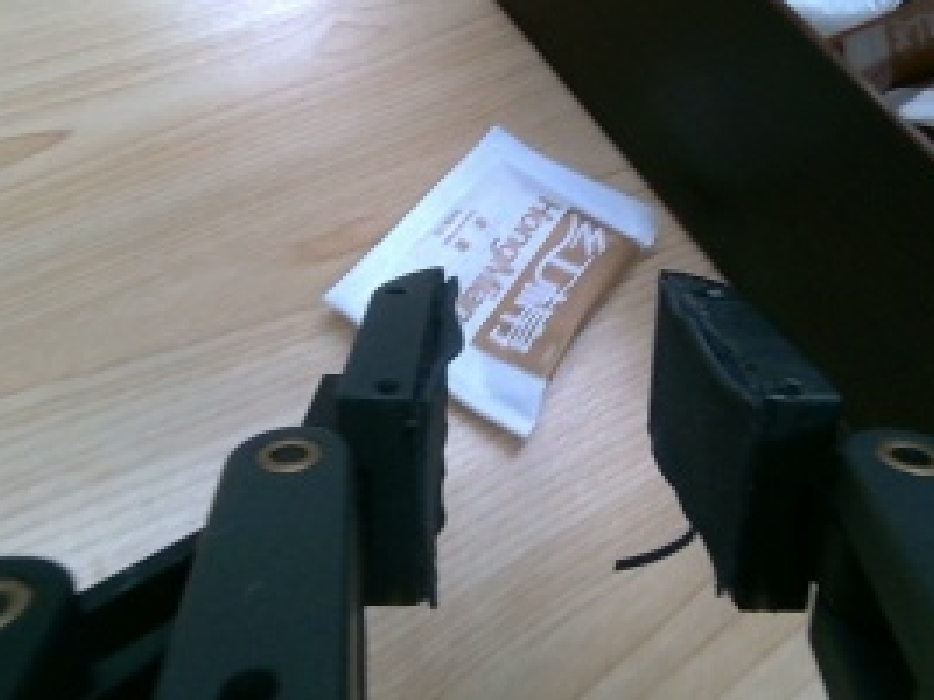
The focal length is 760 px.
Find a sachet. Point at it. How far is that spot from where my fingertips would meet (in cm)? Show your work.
Where the fingertips would meet: at (551, 344), depth: about 11.4 cm
Sachet: at (498, 274), depth: about 16.8 cm
Forward = object depth - fingertip depth = 16.8 - 11.4 = 5.4 cm
Right of the fingertips: about -0.7 cm
Down from the fingertips: about -1.2 cm
Distance = sqrt(forward^2 + right^2 + down^2) = sqrt(5.4^2 + (-0.7)^2 + (-1.2)^2) = 5.6 cm
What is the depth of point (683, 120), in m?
0.169
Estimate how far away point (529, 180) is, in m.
0.182
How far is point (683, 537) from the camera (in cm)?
15.1
